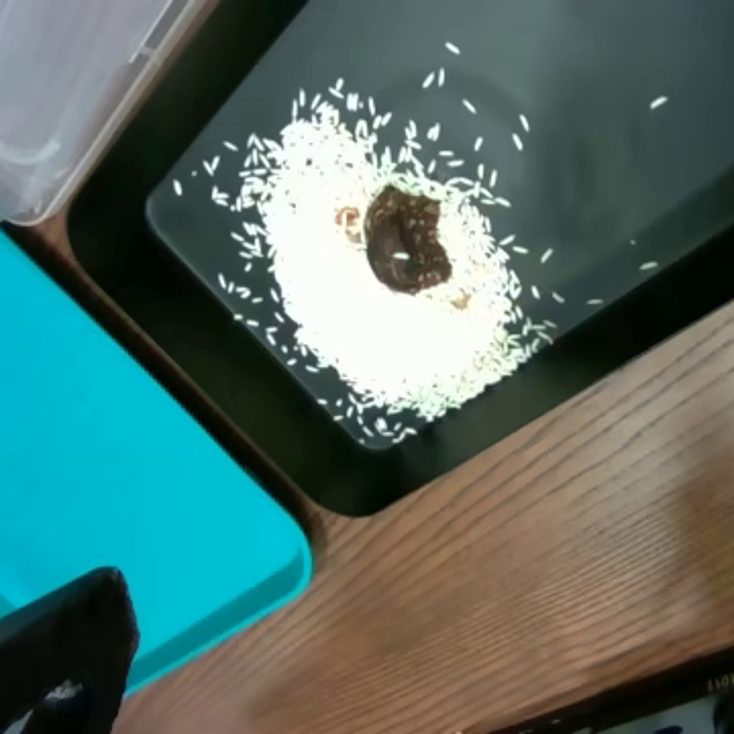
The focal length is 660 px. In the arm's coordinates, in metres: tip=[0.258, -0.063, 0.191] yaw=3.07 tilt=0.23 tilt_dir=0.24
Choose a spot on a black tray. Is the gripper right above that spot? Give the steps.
Black tray: at (728, 223)
Going straight down, the gripper lands at: (556, 222)
Error right in the picture ~ 0.064 m
Error up in the picture ~ 0.005 m
Picture right, in the arm's axes = (cos(yaw), sin(yaw)) = (cos(3.07), sin(3.07)) = (-0.997, 0.072)
Picture up, in the arm's axes = (-sin(yaw), cos(yaw)) = (-0.072, -0.997)
Move = error right * picture right + error up * picture up = 0.064 * (-0.997, 0.072) + 0.005 * (-0.072, -0.997) = (-0.064, 0.000) m
New position = tip + move = (0.258, -0.063) + (-0.064, 0.000) = (0.194, -0.063) m
Distance to move = sqrt((-0.064)**2 + 0.000**2) = 0.064 m
Lined up (within 0.02 m)? 0.064 >= 0.02, so no
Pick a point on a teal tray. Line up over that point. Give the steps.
Teal tray: at (64, 478)
Going straight down, the gripper lands at: (556, 222)
Error right in the picture ~ -0.290 m
Error up in the picture ~ -0.184 m
Picture right, in the arm's axes = (cos(yaw), sin(yaw)) = (cos(3.07), sin(3.07)) = (-0.997, 0.072)
Picture up, in the arm's axes = (-sin(yaw), cos(yaw)) = (-0.072, -0.997)
Move = error right * picture right + error up * picture up = -0.290 * (-0.997, 0.072) + (-0.184) * (-0.072, -0.997) = (0.302, 0.163) m
New position = tip + move = (0.258, -0.063) + (0.302, 0.163) = (0.560, 0.100) m
Distance to move = sqrt(0.302**2 + 0.163**2) = 0.343 m
Already lined up (within 0.02 m)? 0.343 >= 0.02, so no
